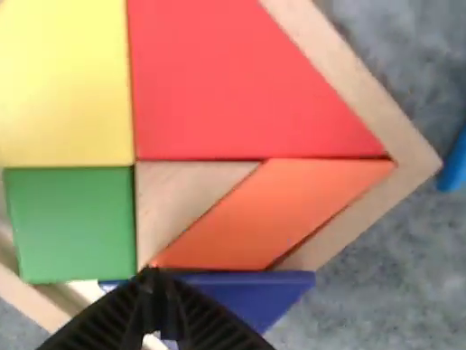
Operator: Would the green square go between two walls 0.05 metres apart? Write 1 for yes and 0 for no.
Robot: 1
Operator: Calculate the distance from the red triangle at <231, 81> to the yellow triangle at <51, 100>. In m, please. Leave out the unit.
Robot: 0.047
